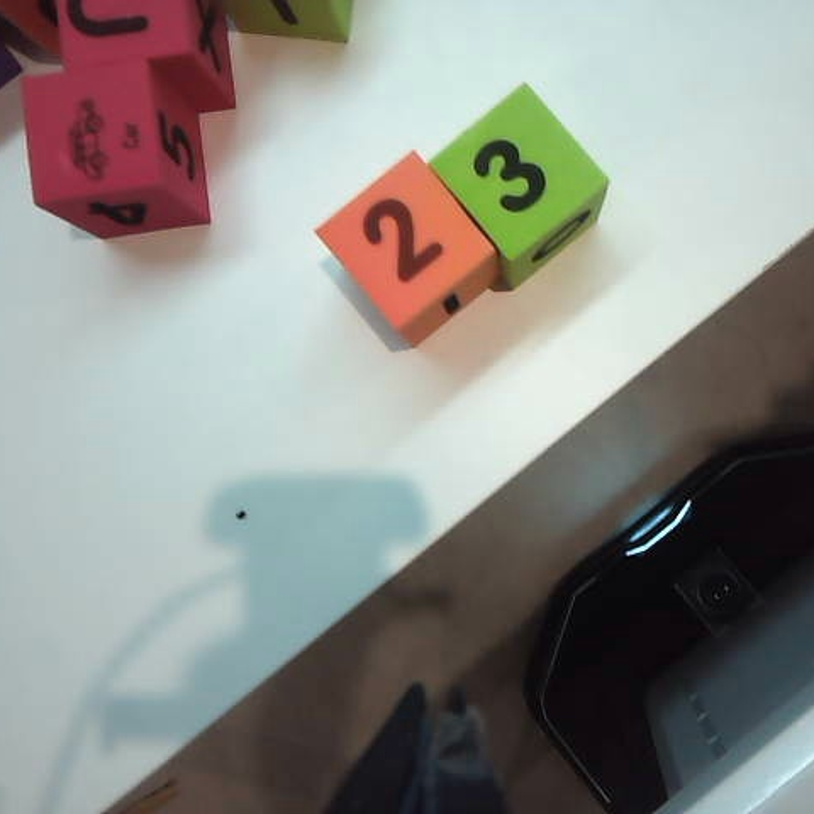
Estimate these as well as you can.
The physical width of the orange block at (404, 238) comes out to 5 cm.
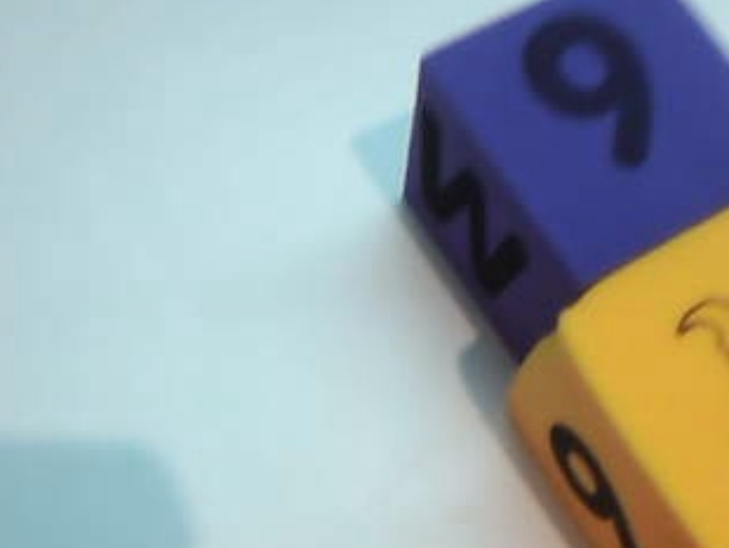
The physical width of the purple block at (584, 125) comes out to 7 cm.
